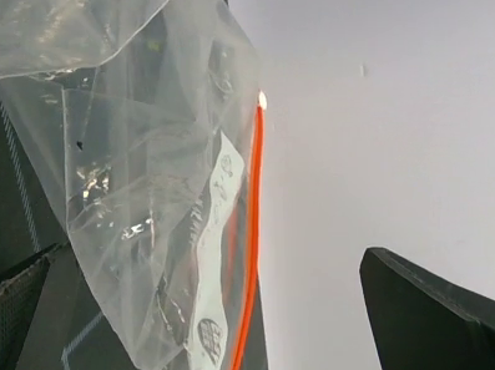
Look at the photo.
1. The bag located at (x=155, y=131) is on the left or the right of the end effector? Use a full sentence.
For alignment with the bag located at (x=155, y=131), the direction of travel is left.
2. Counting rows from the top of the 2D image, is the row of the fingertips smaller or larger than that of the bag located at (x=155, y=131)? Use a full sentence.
The row number is larger for the fingertips.
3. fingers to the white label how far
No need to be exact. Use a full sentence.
Right now, the white label is 5 inches from the gripper tips.
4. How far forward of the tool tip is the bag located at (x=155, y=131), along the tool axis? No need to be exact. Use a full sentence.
Ignoring sideways offset, the bag located at (x=155, y=131) is ahead of the fingertips along the gripper's axis by 4 inches.
